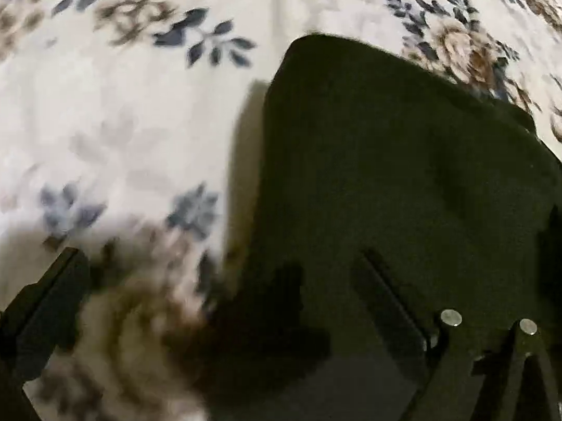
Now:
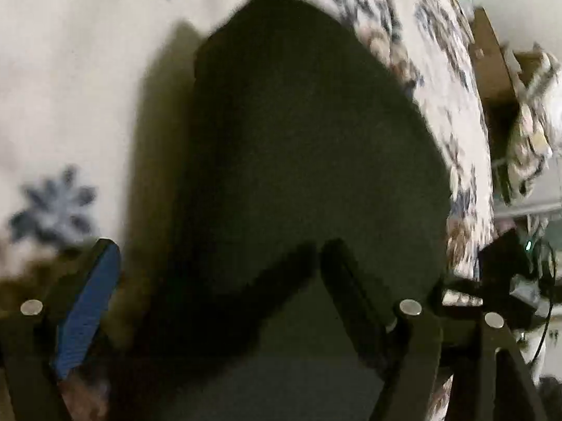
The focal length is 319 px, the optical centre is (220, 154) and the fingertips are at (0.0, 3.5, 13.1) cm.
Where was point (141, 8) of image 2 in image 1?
[232, 80]
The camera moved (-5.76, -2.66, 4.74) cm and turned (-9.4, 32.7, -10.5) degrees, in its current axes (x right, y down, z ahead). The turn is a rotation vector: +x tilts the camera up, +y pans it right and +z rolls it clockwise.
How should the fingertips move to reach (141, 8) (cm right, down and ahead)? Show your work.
Same point in image 1: (232, 80)
Lens distortion: too large to triangulate
Depth ≈ 12.8 cm
Right of the camera ≈ -3.5 cm
Down from the camera ≈ -6.5 cm
From the fingertips = (right, down, depth) − fingertips = (-3.5, -6.5, 12.8) − (0.0, 3.5, 13.1) = (-3.5, -10.0, -0.3) cm
Between the fingers? no
